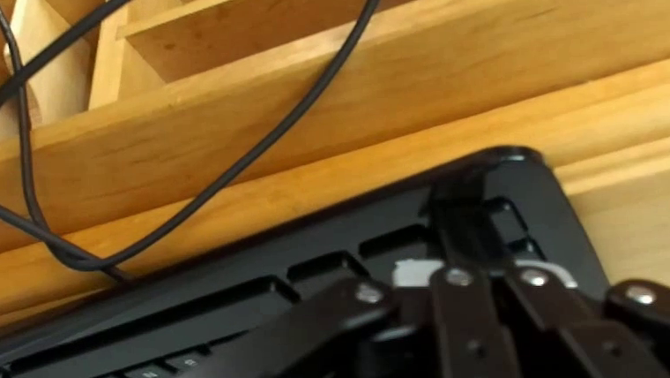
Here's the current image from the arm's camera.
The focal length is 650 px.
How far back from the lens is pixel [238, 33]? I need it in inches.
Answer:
around 14 in
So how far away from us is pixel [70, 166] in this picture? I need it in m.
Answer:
around 0.24 m
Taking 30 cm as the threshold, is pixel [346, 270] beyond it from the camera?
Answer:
nope
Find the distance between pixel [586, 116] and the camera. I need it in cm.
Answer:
around 19 cm
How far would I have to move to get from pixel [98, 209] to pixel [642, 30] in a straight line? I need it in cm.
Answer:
around 21 cm
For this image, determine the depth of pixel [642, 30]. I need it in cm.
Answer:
around 21 cm
